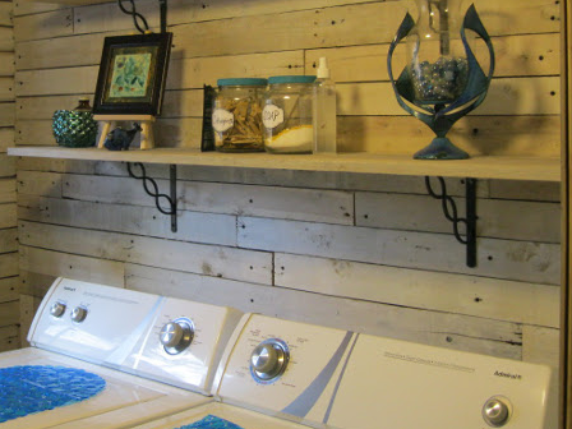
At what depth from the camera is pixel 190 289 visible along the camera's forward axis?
2.38 meters

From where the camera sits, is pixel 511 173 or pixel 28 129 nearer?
pixel 511 173

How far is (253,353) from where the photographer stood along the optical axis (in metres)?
1.77

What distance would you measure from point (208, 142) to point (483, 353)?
2.52ft

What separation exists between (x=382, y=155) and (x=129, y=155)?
2.14 feet

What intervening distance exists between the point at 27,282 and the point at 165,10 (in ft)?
3.59

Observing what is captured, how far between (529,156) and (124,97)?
3.48 ft

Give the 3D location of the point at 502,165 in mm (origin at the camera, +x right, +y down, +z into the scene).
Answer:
(356, -81, 1470)

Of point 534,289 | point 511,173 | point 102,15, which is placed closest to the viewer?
point 511,173

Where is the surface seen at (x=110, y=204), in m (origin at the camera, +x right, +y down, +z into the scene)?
(-0.53, -0.03, 2.60)

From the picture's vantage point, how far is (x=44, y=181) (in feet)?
9.19

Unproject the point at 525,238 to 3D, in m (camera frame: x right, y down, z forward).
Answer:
(0.46, 0.05, 1.73)

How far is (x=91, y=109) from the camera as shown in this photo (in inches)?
95.3

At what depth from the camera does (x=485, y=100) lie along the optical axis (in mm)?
1781

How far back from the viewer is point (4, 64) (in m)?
2.81

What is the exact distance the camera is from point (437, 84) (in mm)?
1595

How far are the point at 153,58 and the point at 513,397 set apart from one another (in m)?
1.26

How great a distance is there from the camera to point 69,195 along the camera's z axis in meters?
2.73

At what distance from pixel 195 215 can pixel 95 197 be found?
0.45m

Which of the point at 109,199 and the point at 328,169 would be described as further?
the point at 109,199

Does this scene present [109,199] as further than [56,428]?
Yes

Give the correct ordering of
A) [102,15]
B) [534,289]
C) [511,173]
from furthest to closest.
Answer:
[102,15] → [534,289] → [511,173]

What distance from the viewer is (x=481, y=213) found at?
5.88 ft
